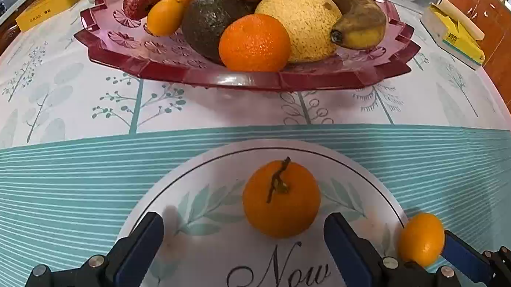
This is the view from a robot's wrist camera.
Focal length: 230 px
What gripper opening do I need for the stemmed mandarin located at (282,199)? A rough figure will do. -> Something like 4 cm.
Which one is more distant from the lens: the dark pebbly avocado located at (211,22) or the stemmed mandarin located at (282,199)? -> The dark pebbly avocado, I'd say.
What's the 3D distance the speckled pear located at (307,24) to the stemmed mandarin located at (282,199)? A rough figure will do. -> About 11 cm, straight-line.
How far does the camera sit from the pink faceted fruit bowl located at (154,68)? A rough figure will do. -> That's 8 cm.
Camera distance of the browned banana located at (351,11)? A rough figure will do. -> 12 cm or so.
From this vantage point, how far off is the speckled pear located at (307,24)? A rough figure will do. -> Somewhere near 13 cm.
